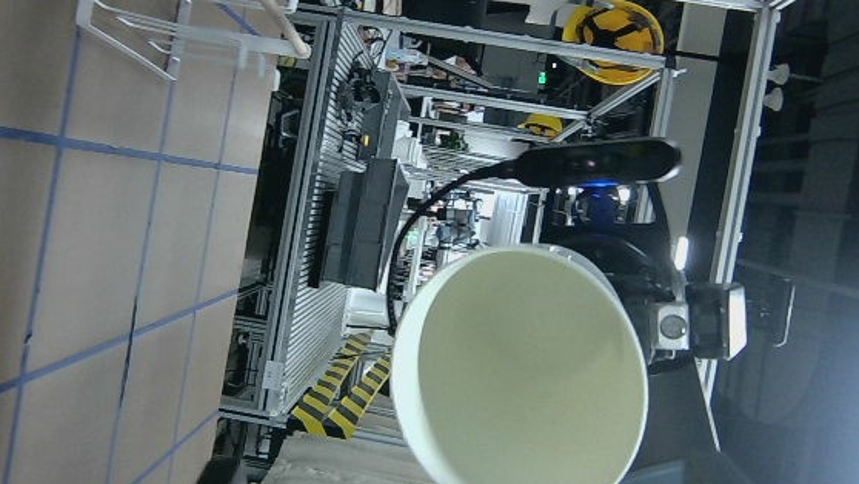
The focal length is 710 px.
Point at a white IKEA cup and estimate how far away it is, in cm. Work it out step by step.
Position in the image: (519, 379)
Opposite edges: (400, 425), (638, 345)
Apparent span = sqrt((638 - 400)^2 + (425 - 345)^2) = 251 px
Actual span: about 8.5 cm
Depth = focal length * actual span / apparent span = 710 * 8.5 / 251 = 24.0 cm
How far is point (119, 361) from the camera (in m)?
0.92
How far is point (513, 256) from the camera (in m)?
0.25
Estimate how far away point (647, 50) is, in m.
2.05
